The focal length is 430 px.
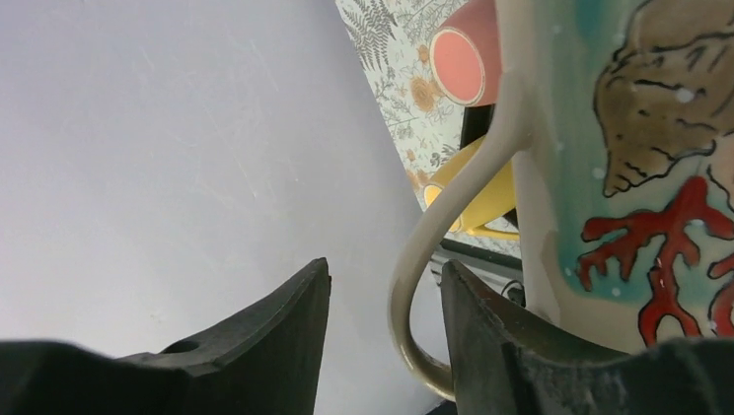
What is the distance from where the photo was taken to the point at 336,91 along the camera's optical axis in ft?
2.180

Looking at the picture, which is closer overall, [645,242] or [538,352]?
[538,352]

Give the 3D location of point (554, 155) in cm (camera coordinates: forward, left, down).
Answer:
(10.7, -4.8, -1.3)

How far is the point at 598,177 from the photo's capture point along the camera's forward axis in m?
0.102

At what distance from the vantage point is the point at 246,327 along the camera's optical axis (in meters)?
0.087

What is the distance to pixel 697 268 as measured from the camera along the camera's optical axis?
9.6 centimetres

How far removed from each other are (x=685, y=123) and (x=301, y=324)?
3.88 inches

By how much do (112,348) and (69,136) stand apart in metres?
0.271

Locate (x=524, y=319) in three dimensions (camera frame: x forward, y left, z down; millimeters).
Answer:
(87, -33, 24)

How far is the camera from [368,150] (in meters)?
0.696

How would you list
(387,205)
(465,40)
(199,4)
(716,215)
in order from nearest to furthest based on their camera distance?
(716,215) < (465,40) < (199,4) < (387,205)

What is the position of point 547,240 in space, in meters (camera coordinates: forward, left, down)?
(0.117, -0.050, 0.009)

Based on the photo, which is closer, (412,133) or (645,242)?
(645,242)

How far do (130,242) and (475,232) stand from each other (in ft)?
1.425

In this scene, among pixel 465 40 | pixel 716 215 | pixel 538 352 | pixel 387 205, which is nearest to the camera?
pixel 538 352

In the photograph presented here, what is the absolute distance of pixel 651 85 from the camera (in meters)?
0.091

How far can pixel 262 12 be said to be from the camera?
0.606 m

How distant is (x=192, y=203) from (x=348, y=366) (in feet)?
1.191

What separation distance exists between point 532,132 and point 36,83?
0.589 m

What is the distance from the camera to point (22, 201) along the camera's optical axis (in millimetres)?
507

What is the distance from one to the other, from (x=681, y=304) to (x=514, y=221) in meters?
0.370

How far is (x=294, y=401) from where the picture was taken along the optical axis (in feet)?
0.312
